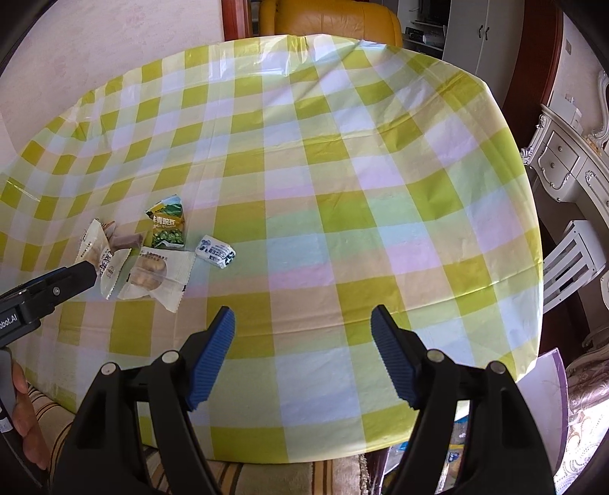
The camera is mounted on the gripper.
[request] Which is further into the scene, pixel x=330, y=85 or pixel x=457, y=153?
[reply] Pixel x=330, y=85
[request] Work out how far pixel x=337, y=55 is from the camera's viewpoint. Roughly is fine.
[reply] 35 centimetres
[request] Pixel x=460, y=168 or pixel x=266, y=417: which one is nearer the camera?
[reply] Pixel x=266, y=417
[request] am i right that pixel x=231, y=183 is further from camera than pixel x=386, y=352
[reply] Yes
